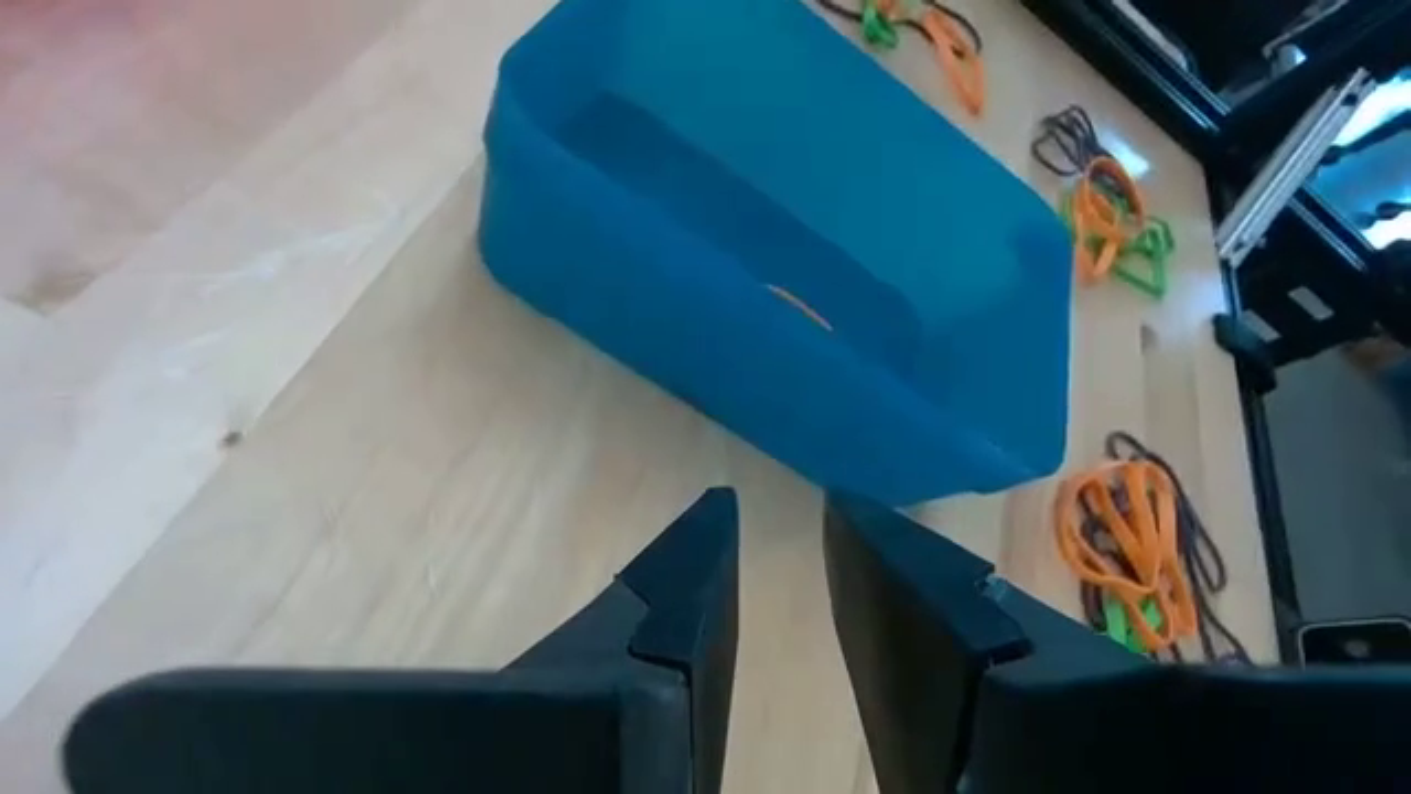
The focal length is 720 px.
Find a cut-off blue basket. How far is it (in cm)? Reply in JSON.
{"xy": [752, 219], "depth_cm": 28.2}
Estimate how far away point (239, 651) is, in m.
0.151
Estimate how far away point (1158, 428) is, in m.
0.370
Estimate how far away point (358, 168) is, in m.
0.210
